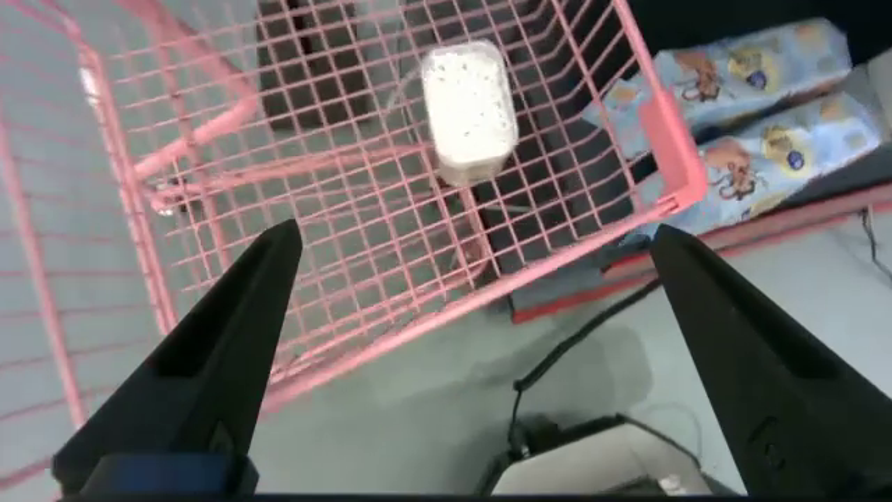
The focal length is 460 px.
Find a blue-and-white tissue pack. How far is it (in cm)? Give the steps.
Pixel: (800, 144)
Edge pixels: (734, 136), (766, 210)
Size in the image = sqrt((766 - 734)**2 + (210 - 136)**2) = 81 px
Real size ~ 8.2 cm
Distance from the camera = focal length * real size / size in the image = 460 * 8.2 / 81 = 46.6 cm
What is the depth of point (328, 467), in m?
0.938
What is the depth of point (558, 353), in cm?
92.6
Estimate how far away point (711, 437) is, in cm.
105.8
